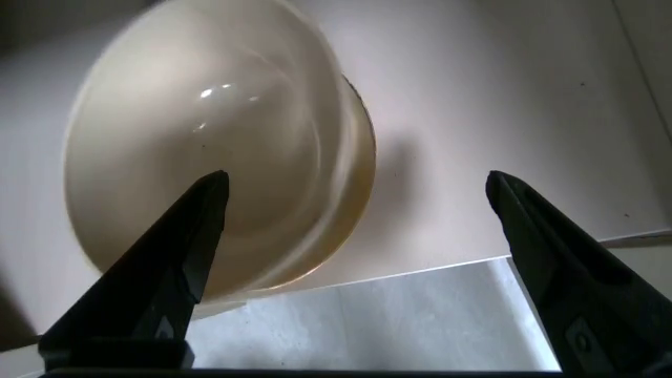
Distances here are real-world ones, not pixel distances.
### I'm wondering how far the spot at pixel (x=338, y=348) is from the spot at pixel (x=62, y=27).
Roughly 53.8cm

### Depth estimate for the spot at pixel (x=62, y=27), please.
Roughly 28.5cm

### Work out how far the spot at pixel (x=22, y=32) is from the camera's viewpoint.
Roughly 29.2cm

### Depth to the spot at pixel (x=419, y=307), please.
Roughly 55.1cm

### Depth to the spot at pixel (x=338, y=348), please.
Roughly 56.6cm

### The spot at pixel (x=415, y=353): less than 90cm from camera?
Yep

